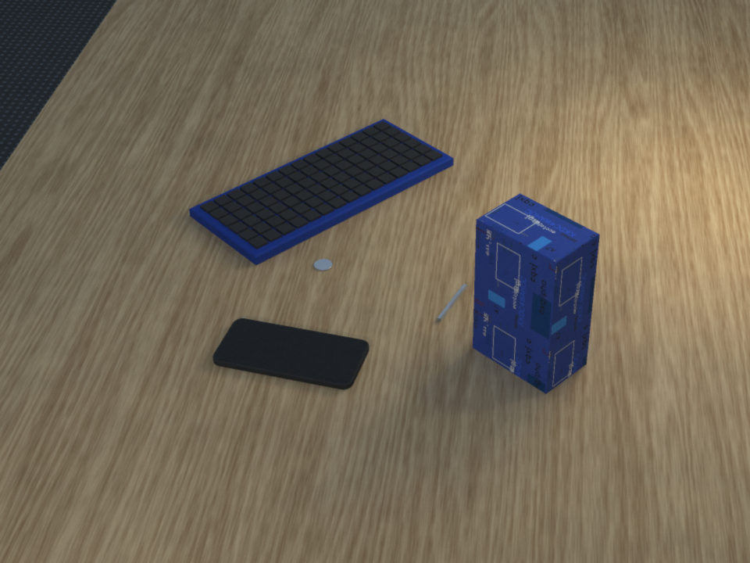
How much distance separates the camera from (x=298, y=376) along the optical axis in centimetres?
122.0

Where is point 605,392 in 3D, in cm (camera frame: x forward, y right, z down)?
(120.0, 22.2, 10.8)

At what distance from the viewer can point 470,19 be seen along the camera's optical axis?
72.66 inches

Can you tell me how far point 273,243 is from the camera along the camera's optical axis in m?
1.386

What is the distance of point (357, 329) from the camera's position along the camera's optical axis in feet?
4.217

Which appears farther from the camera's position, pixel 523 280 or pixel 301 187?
pixel 301 187

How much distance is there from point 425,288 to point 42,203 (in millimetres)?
487

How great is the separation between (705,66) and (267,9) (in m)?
0.654

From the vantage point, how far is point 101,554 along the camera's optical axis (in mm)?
1058

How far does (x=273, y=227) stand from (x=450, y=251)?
202 millimetres

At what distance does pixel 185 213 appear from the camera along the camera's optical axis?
1462 millimetres

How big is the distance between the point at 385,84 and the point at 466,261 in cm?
41.5

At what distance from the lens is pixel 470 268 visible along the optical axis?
1.363 metres

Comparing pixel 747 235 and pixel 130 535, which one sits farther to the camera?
pixel 747 235

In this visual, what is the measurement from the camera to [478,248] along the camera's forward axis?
1.177 m

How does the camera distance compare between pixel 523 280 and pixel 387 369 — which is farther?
pixel 387 369

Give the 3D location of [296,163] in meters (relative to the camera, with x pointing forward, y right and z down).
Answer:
(1.512, -0.096, -0.144)
